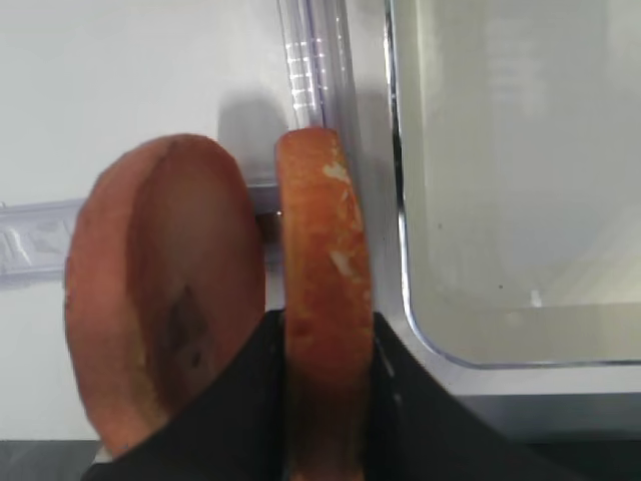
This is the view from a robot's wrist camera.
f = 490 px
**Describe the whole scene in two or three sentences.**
A close-up view shows a white surface with a long orange-red piece in the middle and a rounded orange-red piece to its left. Clear plastic strips lie on the surface behind them, and a pale, open container is on the right. Dark parts show at the bottom of the view.

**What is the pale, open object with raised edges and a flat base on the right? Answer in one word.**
Tray

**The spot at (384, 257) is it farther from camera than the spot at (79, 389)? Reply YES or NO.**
YES.

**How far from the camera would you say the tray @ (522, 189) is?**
17.5 centimeters.

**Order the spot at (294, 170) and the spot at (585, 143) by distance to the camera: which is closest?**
The spot at (294, 170).

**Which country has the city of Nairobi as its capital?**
Kenya

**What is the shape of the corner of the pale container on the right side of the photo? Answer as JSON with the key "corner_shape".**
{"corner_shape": "rounded"}

